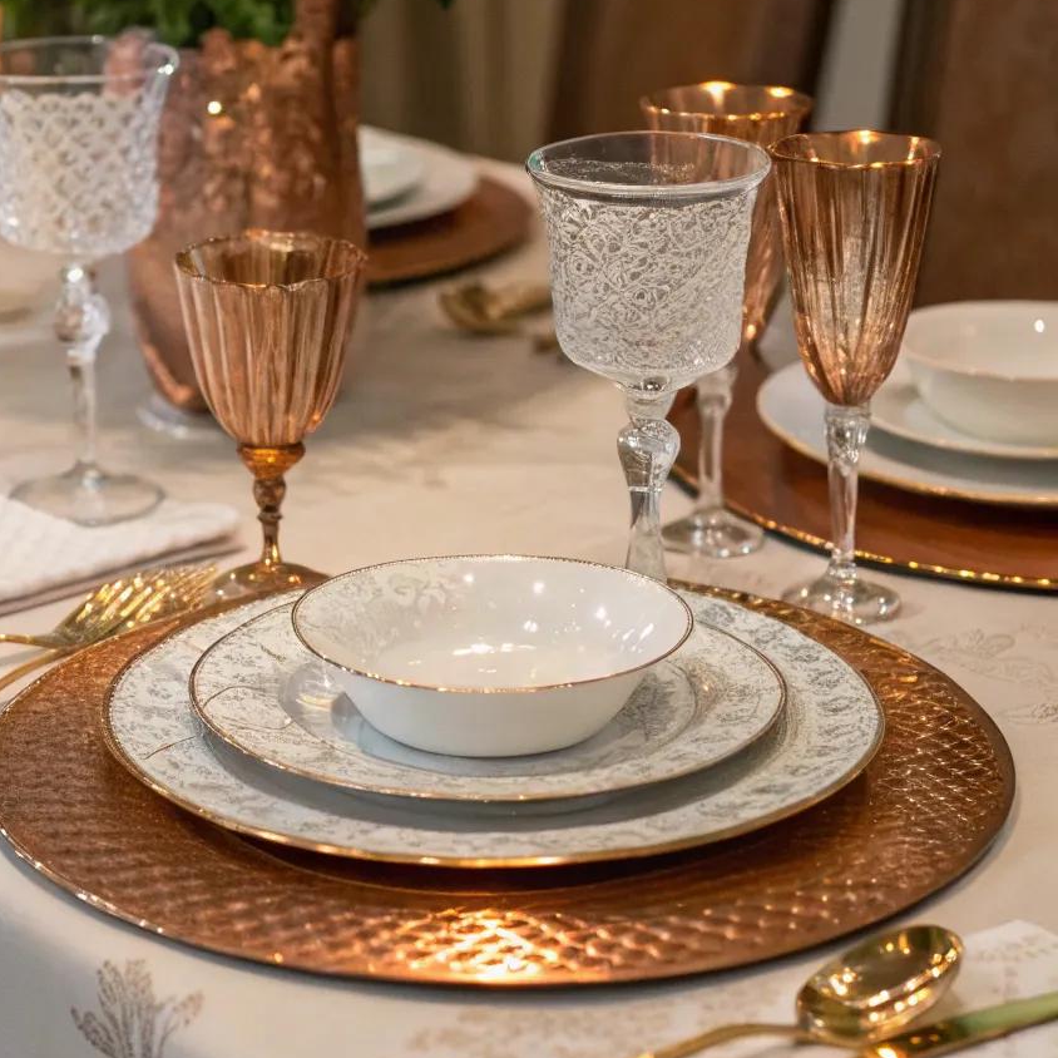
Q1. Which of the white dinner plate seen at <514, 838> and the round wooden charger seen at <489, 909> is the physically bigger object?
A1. the round wooden charger

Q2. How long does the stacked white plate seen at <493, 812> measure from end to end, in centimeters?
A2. 25.5 centimetres

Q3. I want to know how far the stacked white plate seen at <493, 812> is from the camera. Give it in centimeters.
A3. 122.8 centimetres

